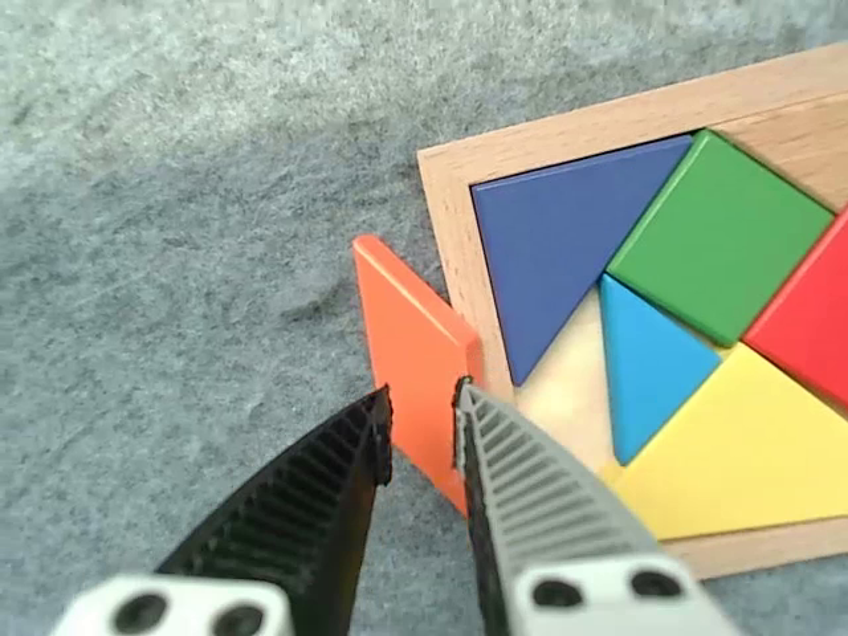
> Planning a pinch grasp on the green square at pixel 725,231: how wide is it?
Roughly 3.3 cm.
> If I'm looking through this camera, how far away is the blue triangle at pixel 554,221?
12.8 cm, roughly.
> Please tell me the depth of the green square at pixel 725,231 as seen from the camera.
12.6 cm or so.
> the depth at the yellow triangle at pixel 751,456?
Close to 14.0 cm.
